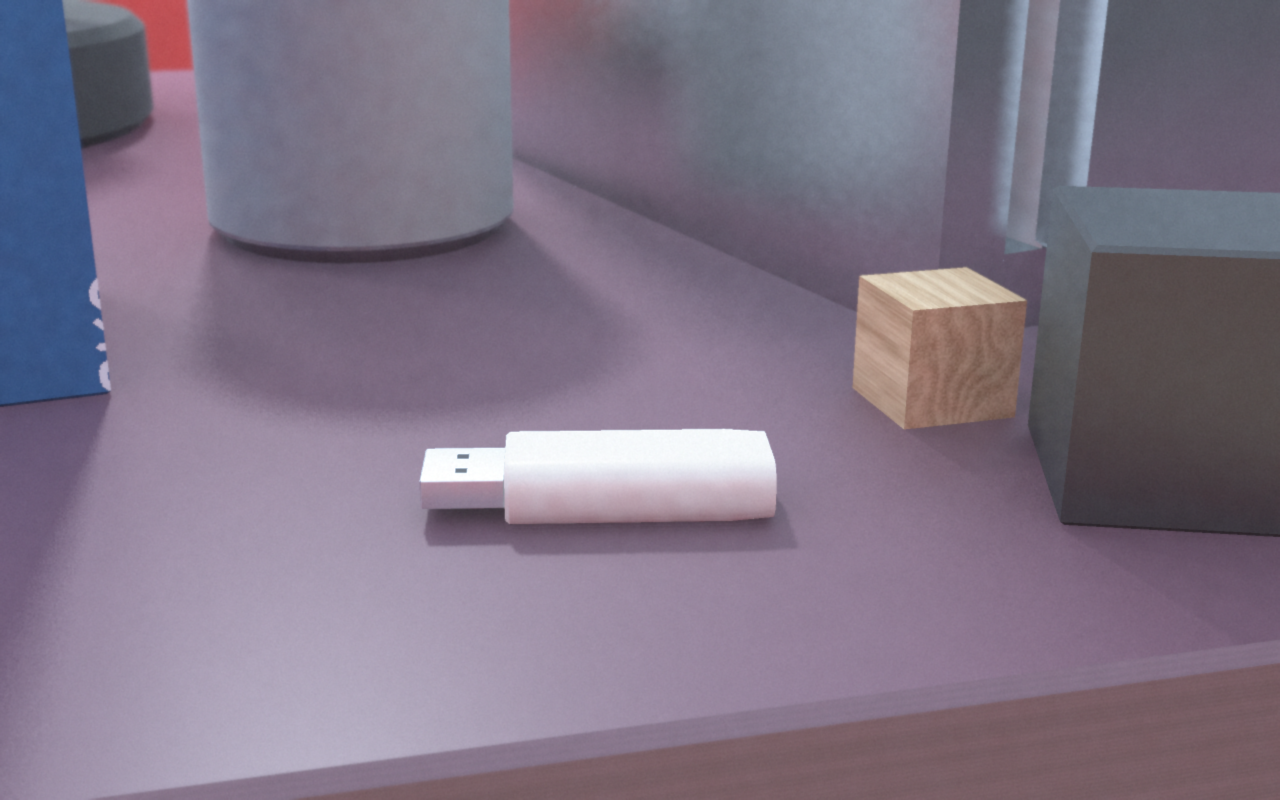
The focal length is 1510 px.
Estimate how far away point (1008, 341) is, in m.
0.251
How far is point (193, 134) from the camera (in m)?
0.484
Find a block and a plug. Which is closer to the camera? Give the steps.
Block: at (938, 347), depth ≈ 24.7 cm
Plug: at (608, 476), depth ≈ 21.1 cm
Comparison: 21.1 < 24.7
Answer: plug
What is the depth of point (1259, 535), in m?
0.214
